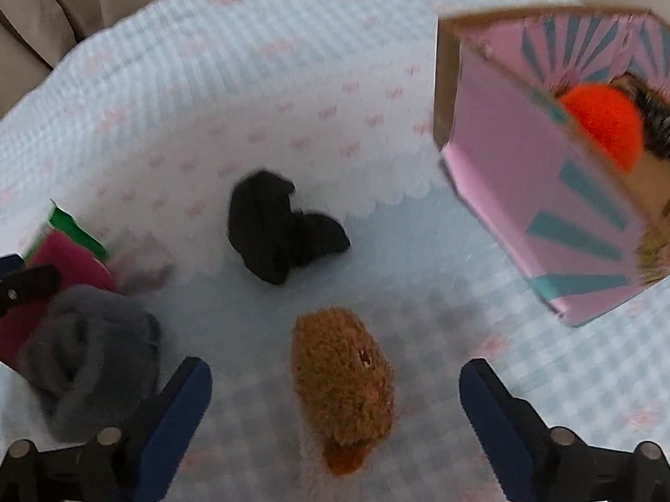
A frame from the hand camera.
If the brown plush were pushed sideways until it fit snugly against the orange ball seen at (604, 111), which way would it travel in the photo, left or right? Right
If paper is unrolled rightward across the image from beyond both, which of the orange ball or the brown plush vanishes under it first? The brown plush
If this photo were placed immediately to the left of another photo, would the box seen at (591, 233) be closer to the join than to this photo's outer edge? Yes
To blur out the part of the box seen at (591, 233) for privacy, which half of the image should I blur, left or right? Right
